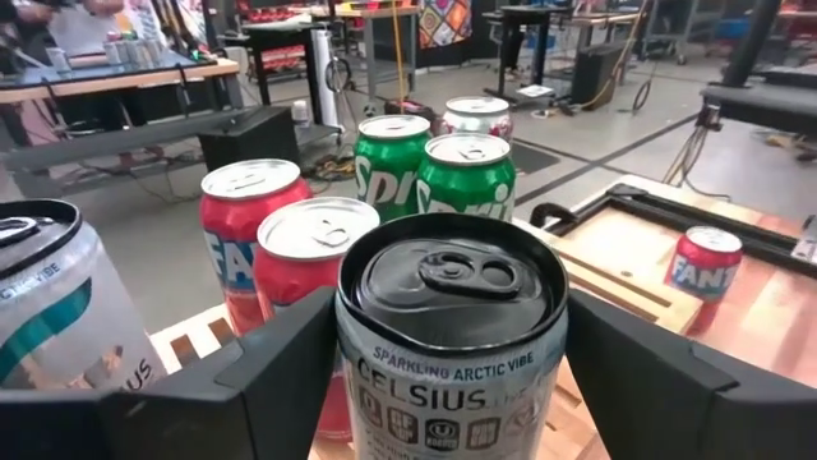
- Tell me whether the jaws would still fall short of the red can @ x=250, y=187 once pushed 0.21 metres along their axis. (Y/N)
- N
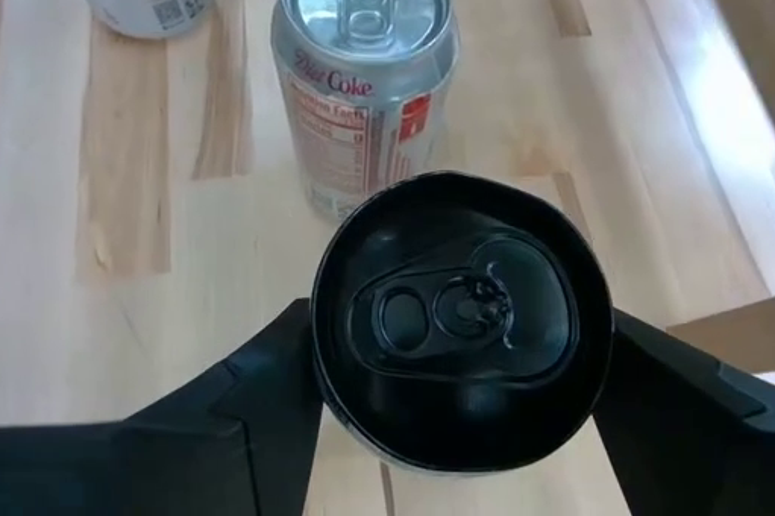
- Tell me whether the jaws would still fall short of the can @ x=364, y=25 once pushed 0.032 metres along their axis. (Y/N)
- Y
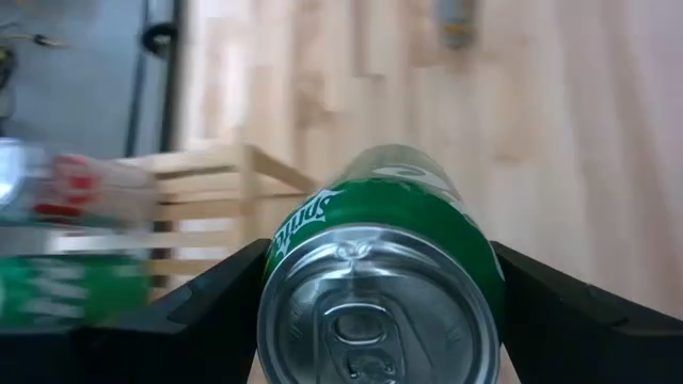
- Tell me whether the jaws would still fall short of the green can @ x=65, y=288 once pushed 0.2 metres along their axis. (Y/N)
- N
